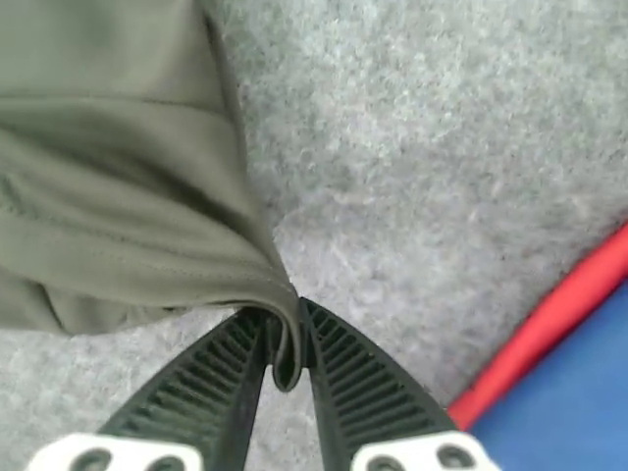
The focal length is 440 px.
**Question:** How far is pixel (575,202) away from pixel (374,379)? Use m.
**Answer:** Approximately 0.139 m.

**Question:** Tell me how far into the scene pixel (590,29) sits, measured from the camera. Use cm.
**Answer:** It's 16.4 cm away.

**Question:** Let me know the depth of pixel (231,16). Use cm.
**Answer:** About 15.8 cm.

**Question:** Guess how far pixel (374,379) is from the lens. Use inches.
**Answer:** It's roughly 3.8 in from the lens.

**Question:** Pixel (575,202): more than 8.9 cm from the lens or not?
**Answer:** Yep.

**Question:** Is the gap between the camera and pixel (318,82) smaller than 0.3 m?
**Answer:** Yep.

